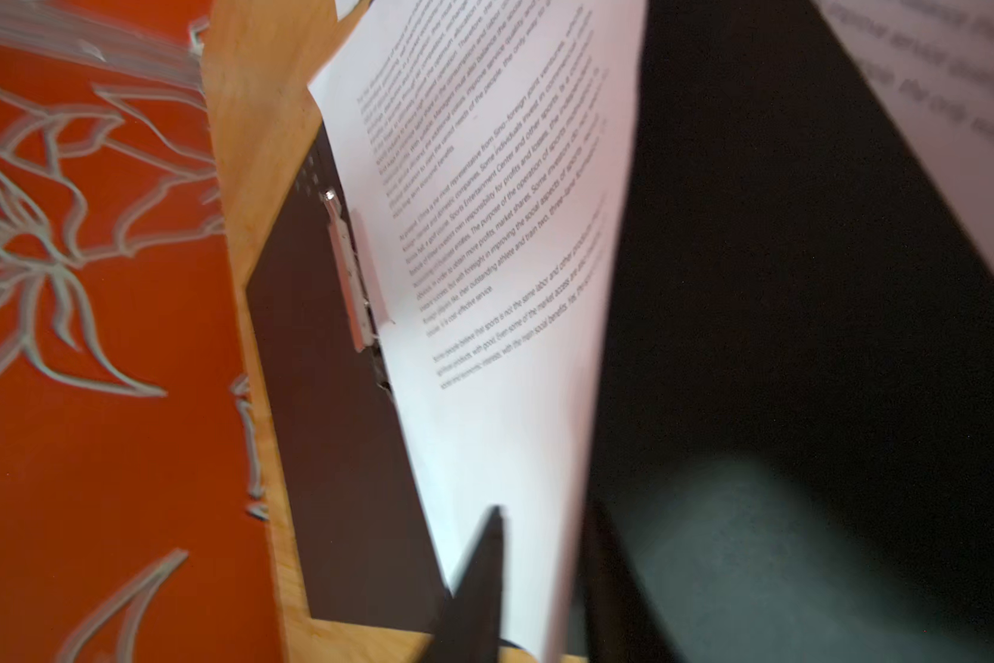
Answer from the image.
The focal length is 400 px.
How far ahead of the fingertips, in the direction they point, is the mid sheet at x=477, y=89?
131 millimeters
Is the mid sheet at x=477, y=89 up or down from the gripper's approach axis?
up
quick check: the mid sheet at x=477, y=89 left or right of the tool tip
left
